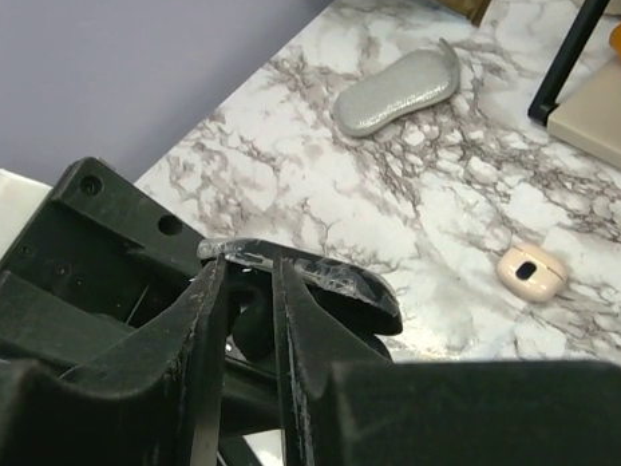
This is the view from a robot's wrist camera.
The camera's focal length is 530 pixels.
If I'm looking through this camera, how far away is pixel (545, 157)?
552 millimetres
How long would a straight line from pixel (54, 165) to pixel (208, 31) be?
291 millimetres
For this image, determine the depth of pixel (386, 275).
551 millimetres
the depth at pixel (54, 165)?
704 millimetres
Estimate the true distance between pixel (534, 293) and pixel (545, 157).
158 millimetres
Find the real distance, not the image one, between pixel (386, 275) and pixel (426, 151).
156 millimetres
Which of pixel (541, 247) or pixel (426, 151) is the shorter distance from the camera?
pixel (541, 247)
